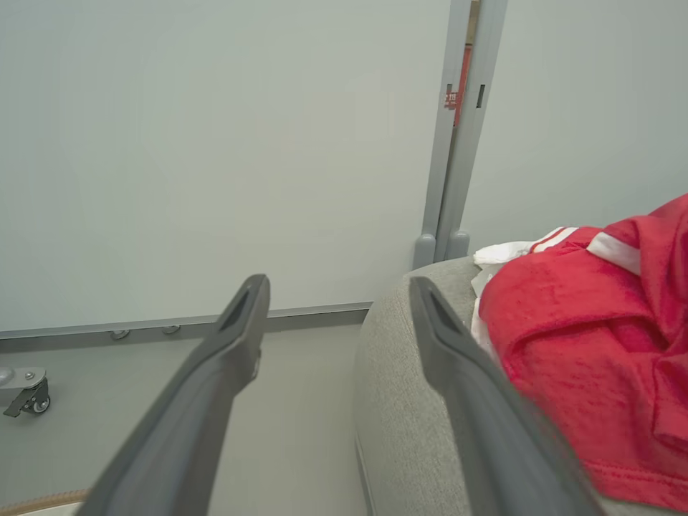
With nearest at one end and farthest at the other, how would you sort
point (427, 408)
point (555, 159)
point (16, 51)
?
point (427, 408), point (16, 51), point (555, 159)

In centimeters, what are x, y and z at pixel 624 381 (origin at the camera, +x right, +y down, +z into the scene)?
(14.9, 6.6, 19.0)

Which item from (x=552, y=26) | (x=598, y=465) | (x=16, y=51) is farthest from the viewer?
(x=552, y=26)

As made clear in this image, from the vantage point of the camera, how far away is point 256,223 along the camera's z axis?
2.057 ft

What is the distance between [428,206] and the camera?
2.175ft

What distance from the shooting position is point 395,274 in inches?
28.81

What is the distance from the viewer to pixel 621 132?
2.086 feet

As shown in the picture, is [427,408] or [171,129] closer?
[427,408]

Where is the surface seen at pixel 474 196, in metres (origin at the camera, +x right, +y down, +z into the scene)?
(0.241, -0.114, 0.665)

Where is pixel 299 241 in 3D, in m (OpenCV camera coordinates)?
(-0.084, -0.031, 0.660)

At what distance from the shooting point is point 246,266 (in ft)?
2.20

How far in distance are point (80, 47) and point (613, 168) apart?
90.3cm

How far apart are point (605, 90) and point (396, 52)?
36.7 cm

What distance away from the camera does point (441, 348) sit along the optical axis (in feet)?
0.28

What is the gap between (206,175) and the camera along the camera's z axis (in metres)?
0.57

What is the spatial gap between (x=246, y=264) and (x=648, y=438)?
602 mm

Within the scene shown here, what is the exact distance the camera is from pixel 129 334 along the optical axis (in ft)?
2.55

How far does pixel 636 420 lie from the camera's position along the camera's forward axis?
18.7 cm

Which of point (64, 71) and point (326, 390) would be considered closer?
point (64, 71)

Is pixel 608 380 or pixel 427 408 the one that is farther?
pixel 427 408

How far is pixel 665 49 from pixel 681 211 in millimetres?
568

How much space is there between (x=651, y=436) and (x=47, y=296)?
86.3 centimetres

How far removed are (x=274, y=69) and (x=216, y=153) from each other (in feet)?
0.52
